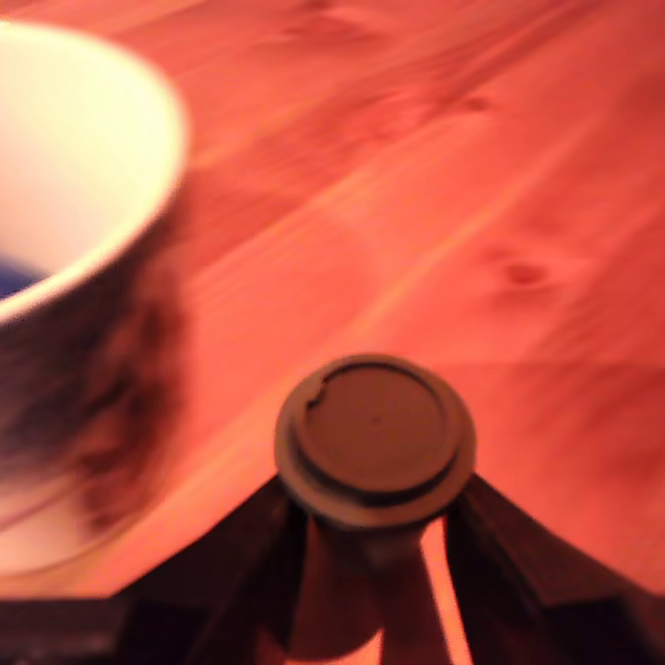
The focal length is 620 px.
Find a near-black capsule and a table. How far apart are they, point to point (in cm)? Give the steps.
Near-black capsule: pixel (373, 439), depth ≈ 10.0 cm
Table: pixel (563, 208), depth ≈ 23.2 cm
Offset across the image ≈ 9.9 cm
Depth offset = 23.2 - 10.0 = 13.2 cm
Total distance = sqrt(offset across the image^2 + depth offset^2) = sqrt(9.9^2 + 13.2^2) = 16.5 cm
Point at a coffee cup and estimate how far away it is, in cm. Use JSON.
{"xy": [31, 298], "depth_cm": 7.8}
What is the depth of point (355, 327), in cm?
18.7
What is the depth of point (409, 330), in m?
0.19
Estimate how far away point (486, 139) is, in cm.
25.6
